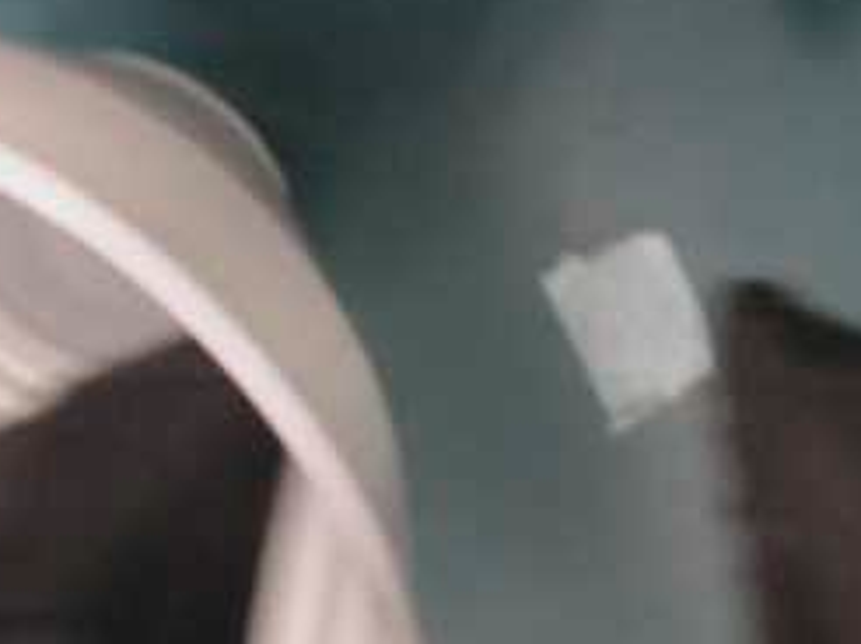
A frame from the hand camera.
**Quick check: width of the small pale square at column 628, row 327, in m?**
~0.013 m

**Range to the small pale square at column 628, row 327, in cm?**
~20.1 cm

